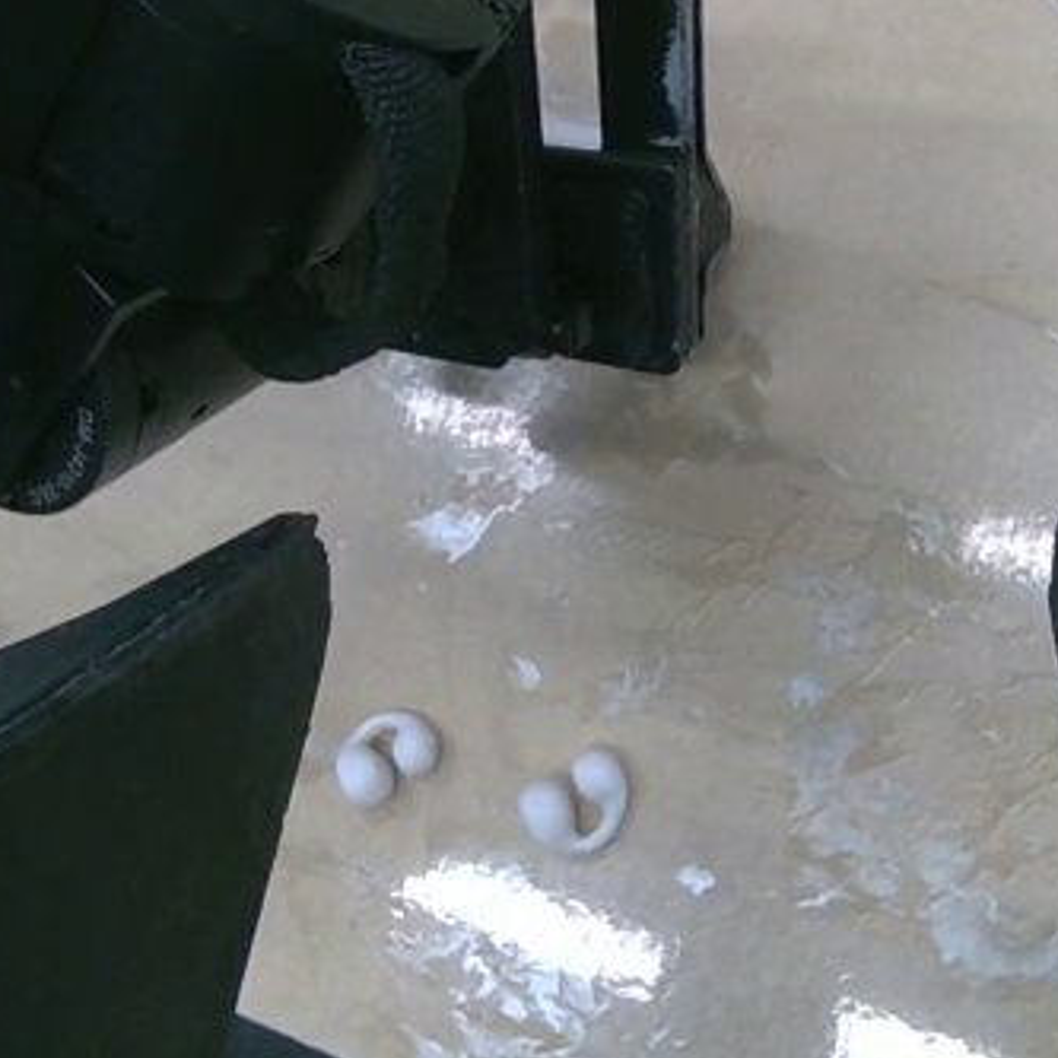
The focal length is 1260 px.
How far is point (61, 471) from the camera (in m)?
0.182
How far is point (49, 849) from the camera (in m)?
0.085
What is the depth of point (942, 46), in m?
0.357
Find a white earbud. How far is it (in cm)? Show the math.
Position in the image: (411, 738)
Endpoints: (341, 782), (429, 725)
Size in the image = sqrt((429 - 341)^2 + (782 - 725)^2) = 105 px
Physical size ≈ 2.7 cm
Distance = focal length * physical size / size in the image = 1260 * 2.7 / 105 = 32.4 cm
